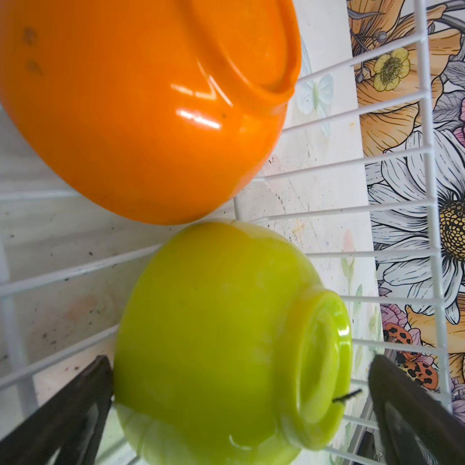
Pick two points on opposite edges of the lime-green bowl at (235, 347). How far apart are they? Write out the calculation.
Real size ≈ 9.5 cm
Edge pixels: (116, 343), (351, 343)
Apparent size = 351 - 116 = 235 px
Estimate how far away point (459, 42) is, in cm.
39.6
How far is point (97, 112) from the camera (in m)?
0.068
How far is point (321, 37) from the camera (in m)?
0.331
